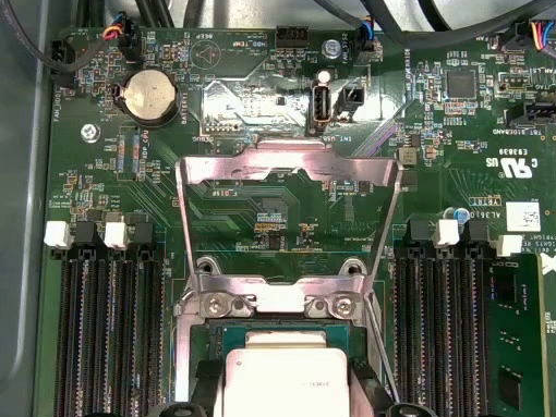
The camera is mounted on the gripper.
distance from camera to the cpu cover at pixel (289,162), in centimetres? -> Approx. 11.4 cm
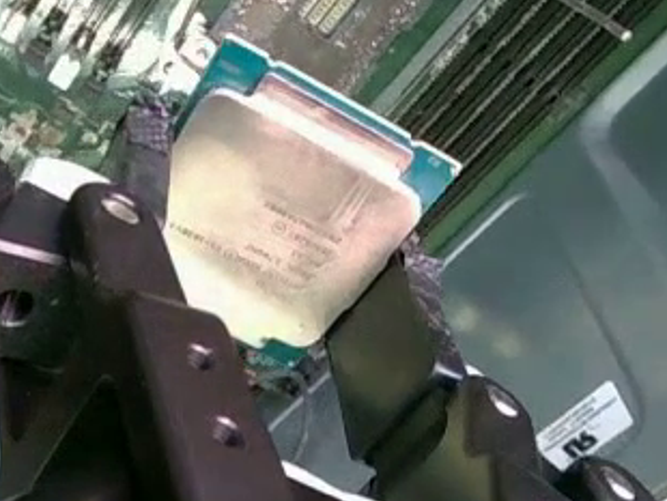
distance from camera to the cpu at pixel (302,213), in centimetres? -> Approx. 14.5 cm
